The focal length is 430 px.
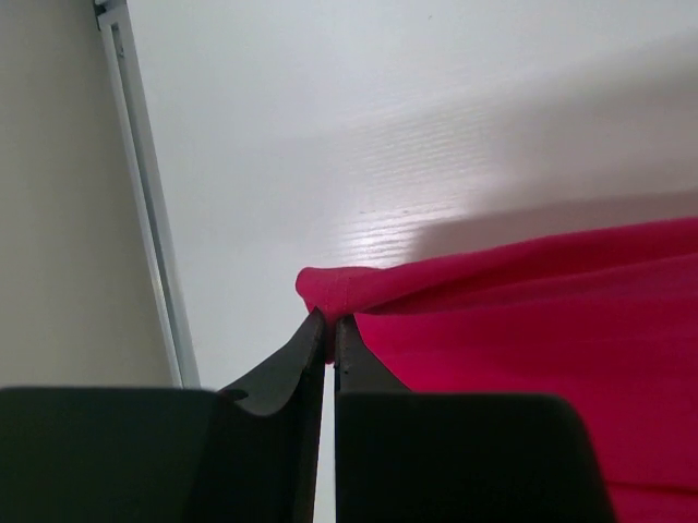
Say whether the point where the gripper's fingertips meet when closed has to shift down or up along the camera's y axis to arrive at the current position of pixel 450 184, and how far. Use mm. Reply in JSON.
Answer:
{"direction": "up", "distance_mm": 61}

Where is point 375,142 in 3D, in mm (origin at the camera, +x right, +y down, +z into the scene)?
(15, -71, 245)

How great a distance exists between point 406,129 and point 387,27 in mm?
56

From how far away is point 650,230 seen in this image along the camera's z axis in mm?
171

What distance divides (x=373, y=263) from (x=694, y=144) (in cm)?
16.4

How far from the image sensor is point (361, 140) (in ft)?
0.816

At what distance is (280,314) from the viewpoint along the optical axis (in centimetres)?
28.6

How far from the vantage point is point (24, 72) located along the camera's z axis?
0.298m

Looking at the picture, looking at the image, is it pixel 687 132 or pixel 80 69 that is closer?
pixel 687 132

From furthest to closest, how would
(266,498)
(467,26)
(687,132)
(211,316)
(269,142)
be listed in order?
(211,316) → (269,142) → (467,26) → (687,132) → (266,498)

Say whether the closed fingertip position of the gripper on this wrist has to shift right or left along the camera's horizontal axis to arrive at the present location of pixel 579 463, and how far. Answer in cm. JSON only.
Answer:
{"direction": "right", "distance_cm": 2.3}

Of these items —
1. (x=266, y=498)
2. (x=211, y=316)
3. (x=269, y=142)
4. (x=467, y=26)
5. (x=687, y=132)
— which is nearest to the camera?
(x=266, y=498)

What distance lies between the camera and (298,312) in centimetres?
28.1

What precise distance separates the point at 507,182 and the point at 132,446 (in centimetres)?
22.2

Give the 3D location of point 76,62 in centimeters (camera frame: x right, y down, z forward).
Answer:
(-21.4, -16.0, 33.3)

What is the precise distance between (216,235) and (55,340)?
13.6 centimetres

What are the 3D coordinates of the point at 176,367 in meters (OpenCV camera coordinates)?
(-0.135, 0.080, 0.333)

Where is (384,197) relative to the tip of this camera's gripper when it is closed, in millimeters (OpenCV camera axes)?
(27, -56, 99)

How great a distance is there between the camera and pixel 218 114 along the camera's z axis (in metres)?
0.284

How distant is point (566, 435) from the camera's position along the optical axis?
3.2cm

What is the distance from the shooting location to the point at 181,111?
0.295 m

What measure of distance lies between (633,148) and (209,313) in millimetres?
274

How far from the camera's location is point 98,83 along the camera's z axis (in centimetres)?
34.7

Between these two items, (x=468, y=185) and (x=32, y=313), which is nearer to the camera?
(x=468, y=185)

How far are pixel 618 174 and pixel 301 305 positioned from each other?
190mm

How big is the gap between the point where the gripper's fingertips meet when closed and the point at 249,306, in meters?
0.159

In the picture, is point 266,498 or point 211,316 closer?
point 266,498
